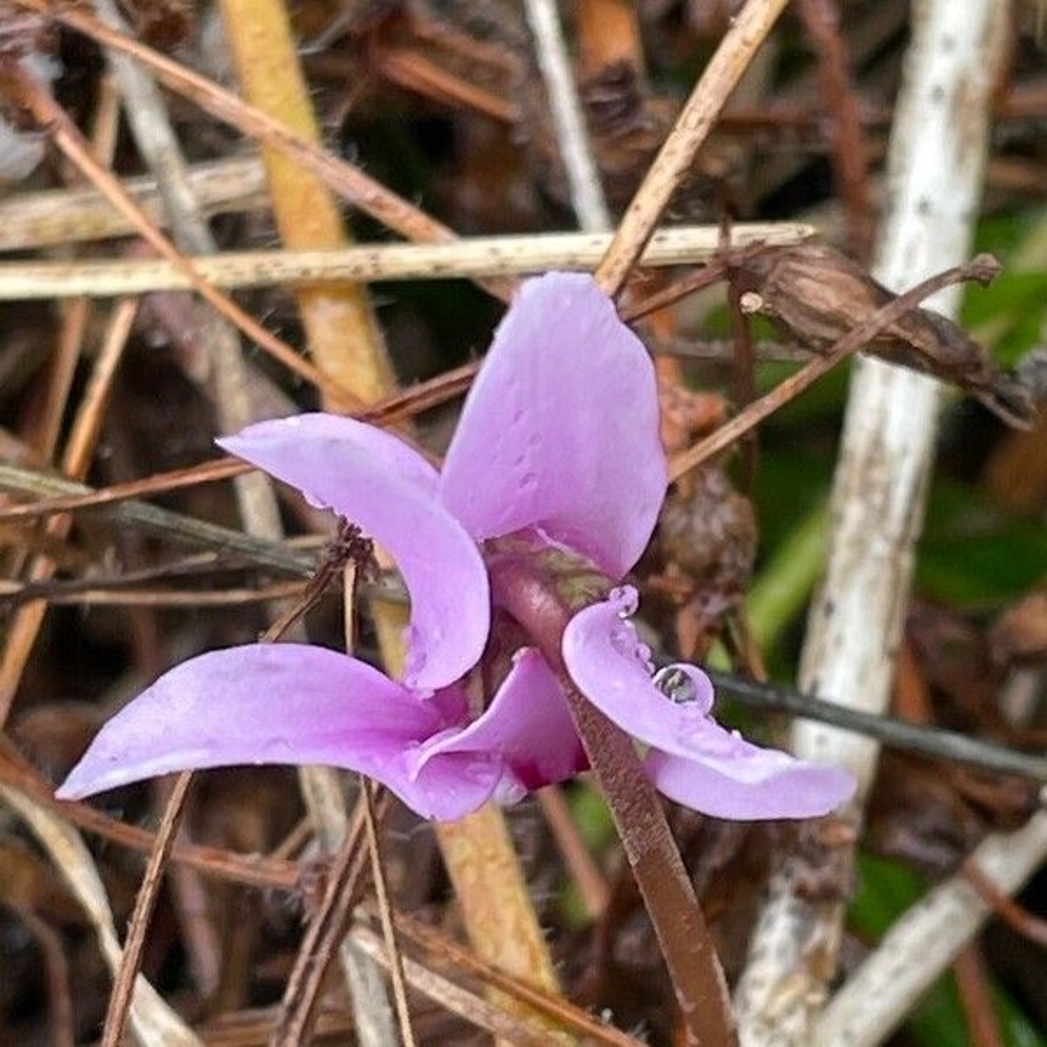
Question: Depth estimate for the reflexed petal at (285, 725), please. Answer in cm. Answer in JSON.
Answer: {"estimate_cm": 9.3}

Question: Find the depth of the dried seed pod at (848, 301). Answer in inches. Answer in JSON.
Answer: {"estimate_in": 4.6}

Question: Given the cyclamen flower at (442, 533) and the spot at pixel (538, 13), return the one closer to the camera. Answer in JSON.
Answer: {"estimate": "cyclamen flower at (442, 533)"}

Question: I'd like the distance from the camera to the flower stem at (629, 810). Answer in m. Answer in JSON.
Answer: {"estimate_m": 0.095}

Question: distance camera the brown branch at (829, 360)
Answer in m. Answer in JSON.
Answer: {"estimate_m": 0.113}

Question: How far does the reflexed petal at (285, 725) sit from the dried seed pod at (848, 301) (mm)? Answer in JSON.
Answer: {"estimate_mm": 36}

